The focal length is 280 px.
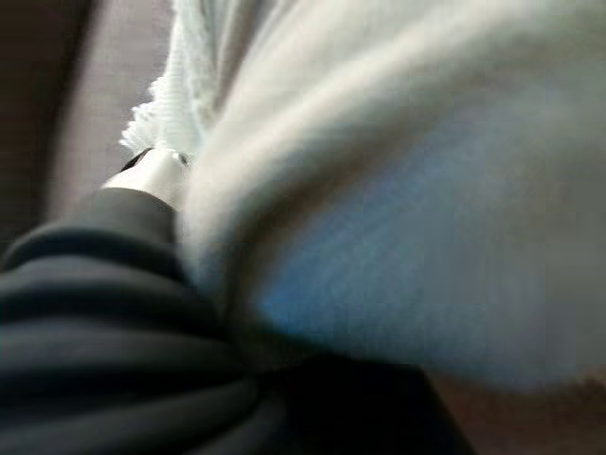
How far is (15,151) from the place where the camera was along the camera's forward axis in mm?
459
